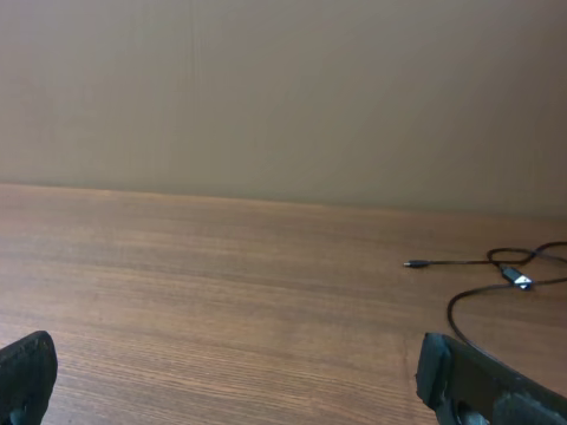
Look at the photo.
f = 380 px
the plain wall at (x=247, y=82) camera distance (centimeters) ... 58
